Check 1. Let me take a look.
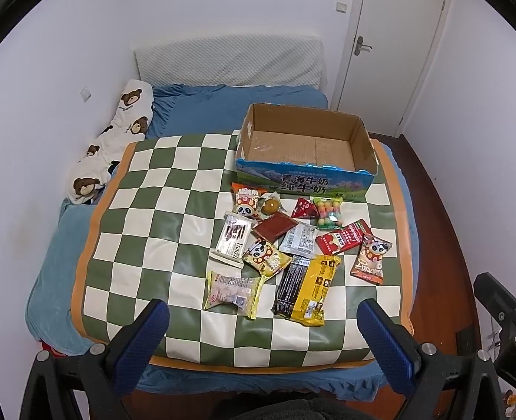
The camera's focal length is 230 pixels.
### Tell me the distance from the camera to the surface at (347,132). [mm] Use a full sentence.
From the viewpoint of this photo, the surface at (347,132) is 513 mm away.

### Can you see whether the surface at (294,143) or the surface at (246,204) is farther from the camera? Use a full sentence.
Of the surface at (294,143) and the surface at (246,204), the one with the larger depth is the surface at (294,143).

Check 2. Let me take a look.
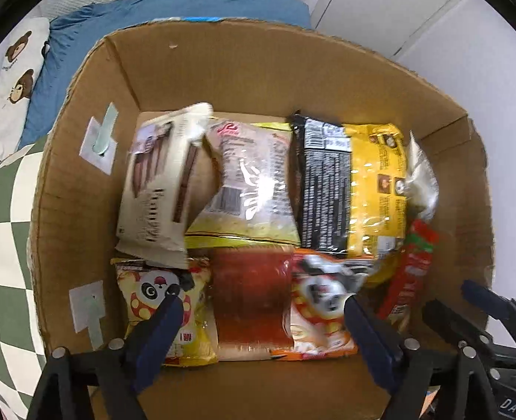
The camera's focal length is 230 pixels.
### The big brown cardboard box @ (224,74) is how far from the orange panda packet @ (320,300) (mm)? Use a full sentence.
The big brown cardboard box @ (224,74) lies at a distance from the orange panda packet @ (320,300) of about 191 mm.

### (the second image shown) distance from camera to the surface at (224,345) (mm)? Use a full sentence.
The surface at (224,345) sits 159 mm from the camera.

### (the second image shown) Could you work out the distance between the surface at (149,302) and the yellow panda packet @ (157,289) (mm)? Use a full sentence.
A straight line from the surface at (149,302) to the yellow panda packet @ (157,289) would be 12 mm long.

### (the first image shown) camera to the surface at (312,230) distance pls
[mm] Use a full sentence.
Seen from the camera, the surface at (312,230) lies at a depth of 424 mm.

